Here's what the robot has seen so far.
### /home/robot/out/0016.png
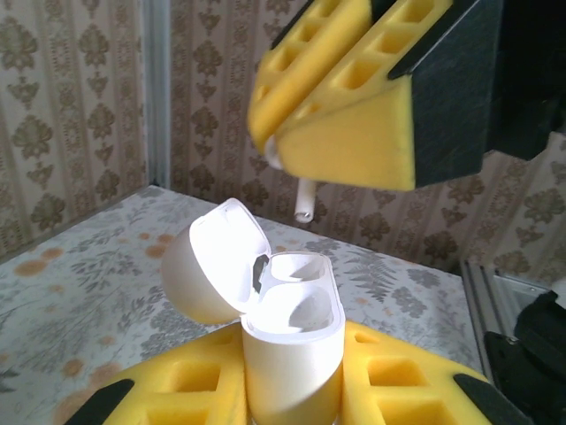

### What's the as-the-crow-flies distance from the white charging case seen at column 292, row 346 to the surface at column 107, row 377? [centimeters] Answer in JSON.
{"result_cm": 41.2}

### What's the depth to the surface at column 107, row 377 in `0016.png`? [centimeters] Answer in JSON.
{"result_cm": 38.3}

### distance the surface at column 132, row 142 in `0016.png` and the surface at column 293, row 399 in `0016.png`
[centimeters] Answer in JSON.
{"result_cm": 80.9}

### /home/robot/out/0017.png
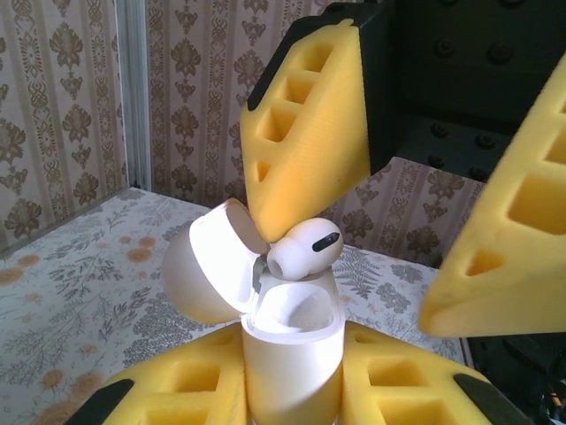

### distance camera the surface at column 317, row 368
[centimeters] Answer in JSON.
{"result_cm": 6.4}

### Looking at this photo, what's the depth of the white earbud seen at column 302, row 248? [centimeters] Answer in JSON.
{"result_cm": 9.2}

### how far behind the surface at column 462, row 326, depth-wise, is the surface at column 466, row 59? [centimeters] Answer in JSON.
{"result_cm": 3.8}

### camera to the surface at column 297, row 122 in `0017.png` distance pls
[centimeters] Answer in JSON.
{"result_cm": 9.5}

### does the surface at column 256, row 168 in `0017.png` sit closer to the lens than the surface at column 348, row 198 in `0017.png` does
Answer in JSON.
{"result": true}

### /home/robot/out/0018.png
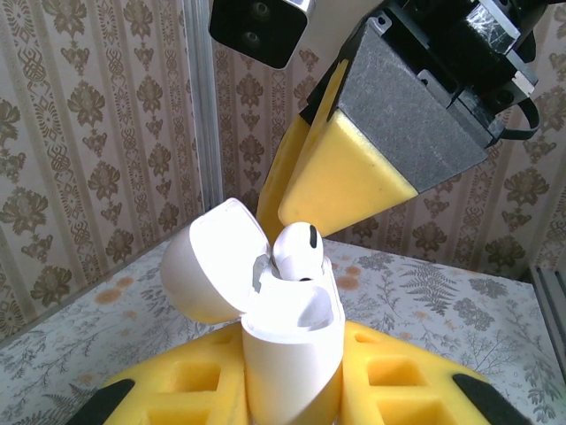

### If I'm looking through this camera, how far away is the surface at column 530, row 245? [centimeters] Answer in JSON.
{"result_cm": 64.3}

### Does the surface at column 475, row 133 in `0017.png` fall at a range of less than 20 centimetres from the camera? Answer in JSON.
{"result": true}

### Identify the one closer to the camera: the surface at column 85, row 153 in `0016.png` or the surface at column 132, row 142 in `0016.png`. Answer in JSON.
{"result": "surface at column 85, row 153 in `0016.png`"}

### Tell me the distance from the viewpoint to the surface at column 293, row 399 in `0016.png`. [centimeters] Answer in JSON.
{"result_cm": 6.5}

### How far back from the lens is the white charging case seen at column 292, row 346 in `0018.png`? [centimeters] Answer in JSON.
{"result_cm": 6.1}

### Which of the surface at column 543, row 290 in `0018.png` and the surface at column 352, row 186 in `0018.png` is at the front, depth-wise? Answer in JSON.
{"result": "surface at column 352, row 186 in `0018.png`"}

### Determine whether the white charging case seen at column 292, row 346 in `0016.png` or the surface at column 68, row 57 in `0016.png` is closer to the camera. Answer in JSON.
{"result": "white charging case seen at column 292, row 346 in `0016.png`"}

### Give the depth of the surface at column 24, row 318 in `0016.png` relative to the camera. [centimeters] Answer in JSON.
{"result_cm": 43.5}

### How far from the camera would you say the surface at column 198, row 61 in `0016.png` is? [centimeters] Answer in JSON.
{"result_cm": 72.5}

